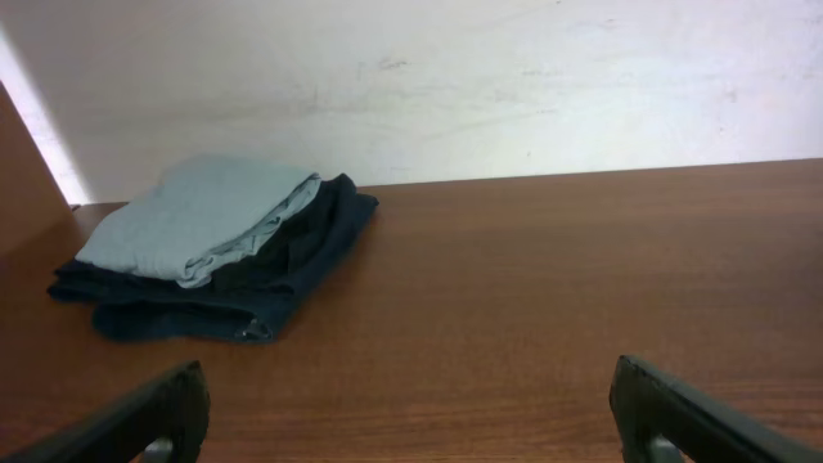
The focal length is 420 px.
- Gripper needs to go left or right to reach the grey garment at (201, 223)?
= left
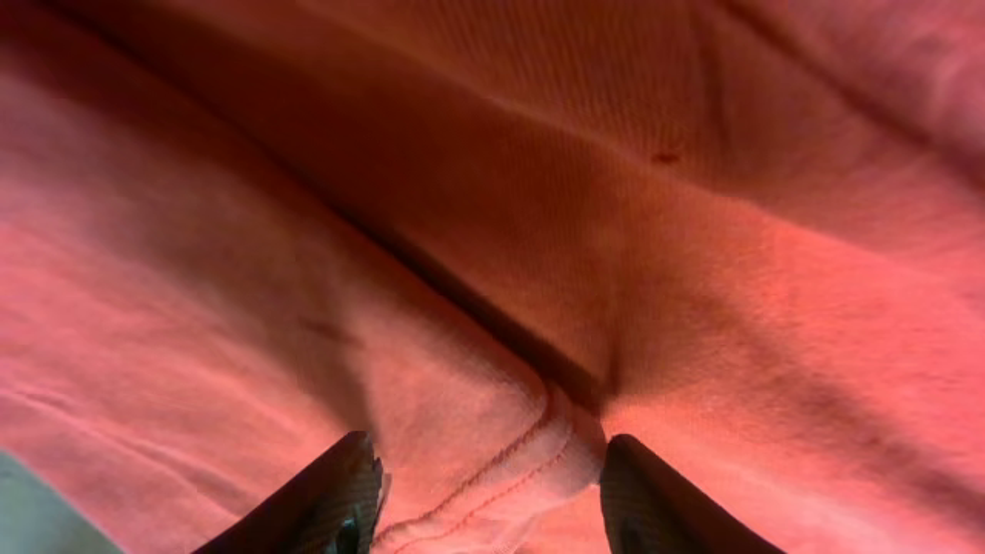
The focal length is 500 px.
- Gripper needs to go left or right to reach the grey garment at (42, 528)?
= left
